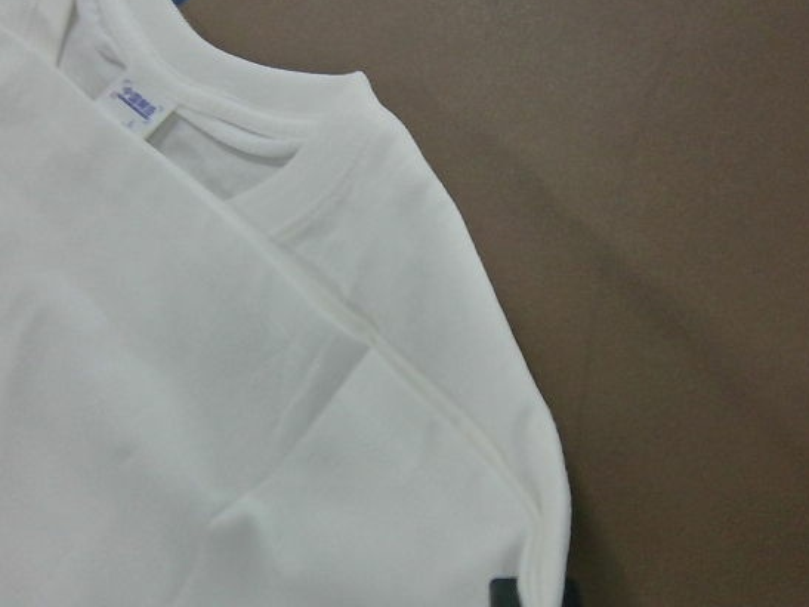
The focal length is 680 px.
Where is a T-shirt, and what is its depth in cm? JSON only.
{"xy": [271, 400], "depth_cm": 24.6}
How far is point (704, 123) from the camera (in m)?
0.236
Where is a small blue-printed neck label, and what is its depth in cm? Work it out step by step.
Pixel: (133, 102)
Edges: (117, 121), (153, 86)
Size in pixels = sqrt((153 - 117)^2 + (121 - 86)^2) = 50 px
Real size: about 2.1 cm
Depth = focal length * real size / size in pixels = 680 * 2.1 / 50 = 28.6 cm
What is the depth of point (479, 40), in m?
0.264
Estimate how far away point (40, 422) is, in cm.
26.6
